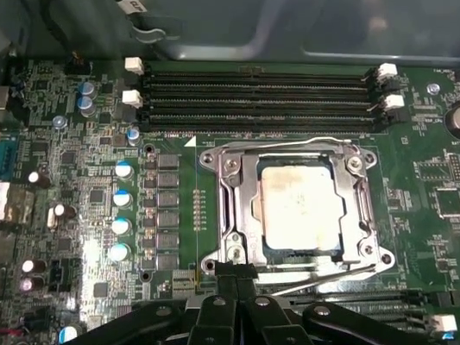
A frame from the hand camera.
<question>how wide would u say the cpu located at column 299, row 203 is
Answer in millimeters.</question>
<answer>Approximately 50 millimeters</answer>
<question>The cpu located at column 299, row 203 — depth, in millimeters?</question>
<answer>Approximately 182 millimeters</answer>
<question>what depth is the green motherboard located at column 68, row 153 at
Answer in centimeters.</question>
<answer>Approximately 18.8 centimeters</answer>
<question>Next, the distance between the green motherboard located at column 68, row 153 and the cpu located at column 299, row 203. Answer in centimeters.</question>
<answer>Approximately 12.9 centimeters</answer>
